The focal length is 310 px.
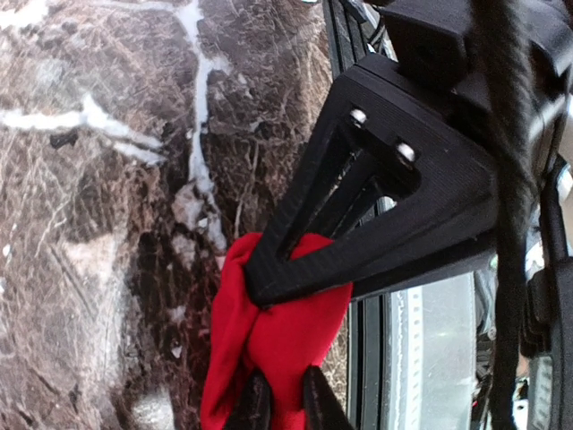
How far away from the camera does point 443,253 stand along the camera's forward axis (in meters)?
0.082

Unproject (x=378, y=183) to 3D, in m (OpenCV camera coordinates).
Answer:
(0.036, -0.012, 0.108)

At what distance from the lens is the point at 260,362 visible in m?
0.079

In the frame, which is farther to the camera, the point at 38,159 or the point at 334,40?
the point at 334,40

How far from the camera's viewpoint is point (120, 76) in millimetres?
83

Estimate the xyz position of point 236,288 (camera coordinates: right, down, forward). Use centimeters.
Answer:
(-1.3, 2.1, 9.0)

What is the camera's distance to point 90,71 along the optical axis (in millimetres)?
75

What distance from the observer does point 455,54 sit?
2.13 inches

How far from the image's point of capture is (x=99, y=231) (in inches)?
2.85

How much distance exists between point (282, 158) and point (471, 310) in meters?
0.521

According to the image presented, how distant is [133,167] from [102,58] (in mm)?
39

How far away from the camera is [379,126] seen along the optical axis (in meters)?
0.081

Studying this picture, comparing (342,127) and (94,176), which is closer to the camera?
(94,176)

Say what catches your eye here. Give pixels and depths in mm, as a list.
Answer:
- bunched sock (269, 340): 81 mm

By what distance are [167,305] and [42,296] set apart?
3.7 cm

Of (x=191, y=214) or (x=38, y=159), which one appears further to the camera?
(x=191, y=214)

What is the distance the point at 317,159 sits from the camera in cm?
9.5

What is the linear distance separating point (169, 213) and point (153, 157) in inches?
0.72
